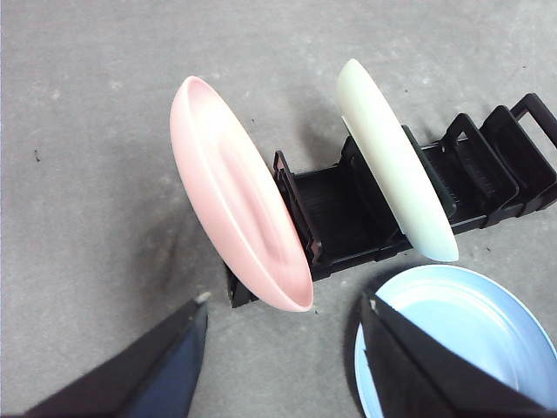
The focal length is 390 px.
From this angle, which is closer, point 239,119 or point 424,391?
point 424,391

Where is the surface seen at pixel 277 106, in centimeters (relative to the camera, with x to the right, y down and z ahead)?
(-1.0, -13.0, 50.1)

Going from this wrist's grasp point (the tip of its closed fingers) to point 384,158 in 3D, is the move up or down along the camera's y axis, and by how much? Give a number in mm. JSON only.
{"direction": "up", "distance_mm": 65}

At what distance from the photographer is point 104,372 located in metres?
0.080

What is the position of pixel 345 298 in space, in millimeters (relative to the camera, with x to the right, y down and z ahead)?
(61, 89, 396)

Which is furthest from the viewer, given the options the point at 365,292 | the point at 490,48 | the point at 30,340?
the point at 490,48

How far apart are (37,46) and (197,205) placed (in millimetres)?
406

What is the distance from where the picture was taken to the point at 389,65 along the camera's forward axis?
572 millimetres

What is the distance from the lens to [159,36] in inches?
20.69

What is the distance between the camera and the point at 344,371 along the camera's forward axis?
0.361 meters

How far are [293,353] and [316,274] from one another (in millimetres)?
75

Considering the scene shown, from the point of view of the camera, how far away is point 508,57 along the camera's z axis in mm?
627

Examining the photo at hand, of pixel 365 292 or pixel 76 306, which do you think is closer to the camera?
pixel 76 306

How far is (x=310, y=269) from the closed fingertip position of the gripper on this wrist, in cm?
25.4

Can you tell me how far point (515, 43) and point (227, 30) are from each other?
0.467m

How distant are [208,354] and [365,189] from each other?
0.223 meters

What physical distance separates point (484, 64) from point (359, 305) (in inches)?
17.59

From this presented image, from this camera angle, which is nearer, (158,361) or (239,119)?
(158,361)

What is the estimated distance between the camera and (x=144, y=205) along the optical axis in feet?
1.331

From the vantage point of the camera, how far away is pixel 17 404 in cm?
30.7

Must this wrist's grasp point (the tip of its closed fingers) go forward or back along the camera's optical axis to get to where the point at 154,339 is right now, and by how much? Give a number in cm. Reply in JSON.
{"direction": "back", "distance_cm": 3.0}

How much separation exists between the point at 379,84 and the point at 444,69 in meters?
0.116

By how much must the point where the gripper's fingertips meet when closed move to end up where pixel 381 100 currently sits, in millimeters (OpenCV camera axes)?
(66, -106, 153)

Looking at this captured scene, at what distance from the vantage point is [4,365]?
318 mm

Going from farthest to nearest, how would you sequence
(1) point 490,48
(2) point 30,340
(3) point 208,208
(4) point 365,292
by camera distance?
(1) point 490,48, (4) point 365,292, (2) point 30,340, (3) point 208,208

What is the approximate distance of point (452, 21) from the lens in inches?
25.53

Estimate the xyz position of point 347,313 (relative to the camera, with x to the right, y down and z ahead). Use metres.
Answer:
(0.061, 0.102, 0.388)
